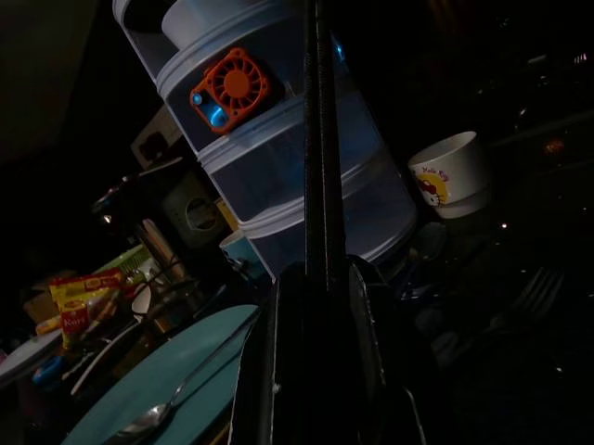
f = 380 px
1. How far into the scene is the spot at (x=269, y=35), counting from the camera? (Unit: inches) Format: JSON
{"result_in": 15.9}
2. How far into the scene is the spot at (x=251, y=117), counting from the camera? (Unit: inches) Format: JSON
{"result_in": 16.2}
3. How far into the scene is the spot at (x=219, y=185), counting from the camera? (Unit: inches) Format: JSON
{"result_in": 18.8}
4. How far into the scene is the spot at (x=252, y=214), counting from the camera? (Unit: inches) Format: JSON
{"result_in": 19.1}
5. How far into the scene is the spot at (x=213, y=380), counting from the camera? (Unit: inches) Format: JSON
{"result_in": 12.2}
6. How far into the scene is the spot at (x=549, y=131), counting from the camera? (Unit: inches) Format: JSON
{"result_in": 16.5}
